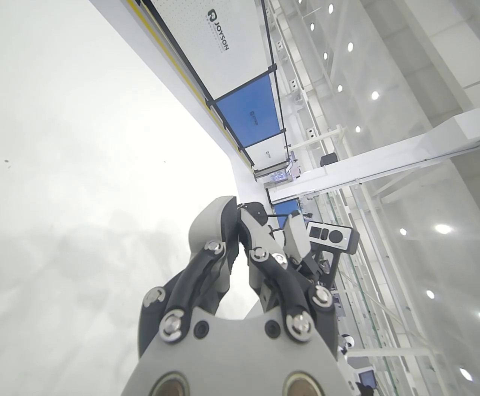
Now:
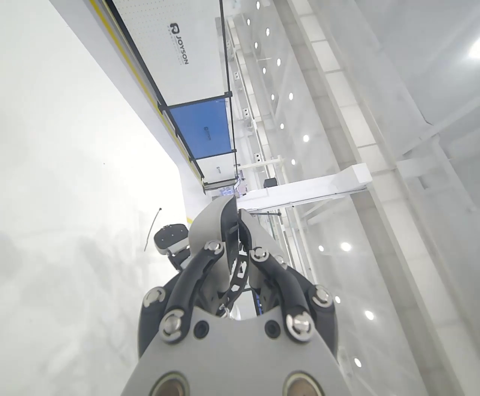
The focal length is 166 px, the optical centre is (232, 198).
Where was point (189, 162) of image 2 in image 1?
[238, 151]
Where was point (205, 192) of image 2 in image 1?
[257, 179]
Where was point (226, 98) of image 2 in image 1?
[270, 73]
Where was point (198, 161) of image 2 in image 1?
[247, 149]
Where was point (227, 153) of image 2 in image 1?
[275, 135]
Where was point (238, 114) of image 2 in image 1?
[285, 89]
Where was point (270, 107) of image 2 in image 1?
[323, 69]
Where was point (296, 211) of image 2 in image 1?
[364, 189]
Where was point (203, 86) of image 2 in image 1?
[244, 68]
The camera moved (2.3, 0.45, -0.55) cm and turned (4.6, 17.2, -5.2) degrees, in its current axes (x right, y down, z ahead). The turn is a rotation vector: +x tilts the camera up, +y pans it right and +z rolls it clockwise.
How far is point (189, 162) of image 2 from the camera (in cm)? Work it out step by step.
In image 1: (238, 151)
Lens distortion: small
With the camera's turn undone = (238, 151) rotated by (-4.6, -17.2, 5.2) degrees = (191, 162)
Disparity in x = 191 − 189 = 2 px, too small to triangulate
Estimated depth ≈ 272.4 cm
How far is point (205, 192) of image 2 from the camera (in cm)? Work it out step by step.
In image 1: (257, 179)
Lens distortion: small
With the camera's turn undone = (257, 179) rotated by (-4.6, -17.2, 5.2) degrees = (208, 193)
Disparity in x = 208 − 205 = 3 px, too small to triangulate
Estimated depth ≈ 374.8 cm
